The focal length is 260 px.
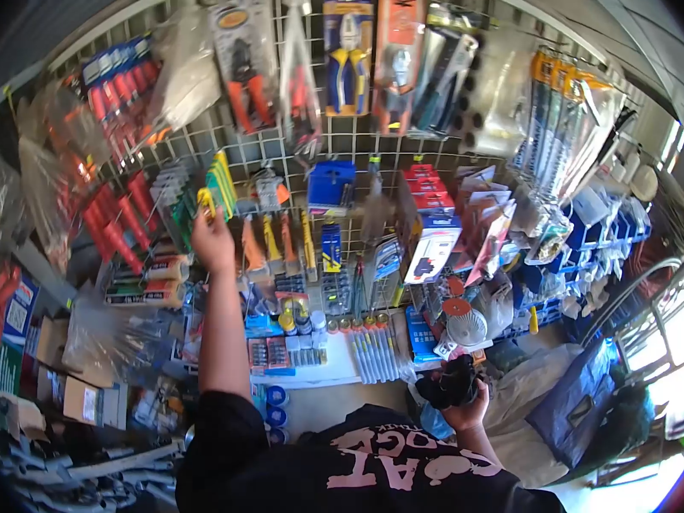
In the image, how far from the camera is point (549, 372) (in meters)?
1.018

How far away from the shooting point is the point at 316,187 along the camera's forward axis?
1.922 ft

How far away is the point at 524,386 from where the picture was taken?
105.7 cm

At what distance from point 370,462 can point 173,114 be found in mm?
534

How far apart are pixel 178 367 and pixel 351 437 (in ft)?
3.211

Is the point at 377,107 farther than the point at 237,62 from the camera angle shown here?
Yes

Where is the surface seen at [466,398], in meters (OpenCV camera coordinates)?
(0.249, 0.287, 0.432)

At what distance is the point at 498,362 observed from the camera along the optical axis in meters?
1.303

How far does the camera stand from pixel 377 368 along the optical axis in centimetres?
117.3

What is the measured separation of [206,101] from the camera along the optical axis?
33.9 centimetres

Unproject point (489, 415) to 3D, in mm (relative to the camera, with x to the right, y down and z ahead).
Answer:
(820, 896, 1106)

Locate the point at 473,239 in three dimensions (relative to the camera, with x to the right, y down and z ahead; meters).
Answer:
(0.323, -0.040, 0.590)

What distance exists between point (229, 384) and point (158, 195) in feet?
1.309

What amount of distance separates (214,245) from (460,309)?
829 mm

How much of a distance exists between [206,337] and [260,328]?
0.732 m

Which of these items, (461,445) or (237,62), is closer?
(237,62)

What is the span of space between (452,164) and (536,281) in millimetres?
704

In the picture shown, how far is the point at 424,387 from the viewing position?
19.64 inches

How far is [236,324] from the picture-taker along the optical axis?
44.4cm

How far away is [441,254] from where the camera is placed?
22.16 inches
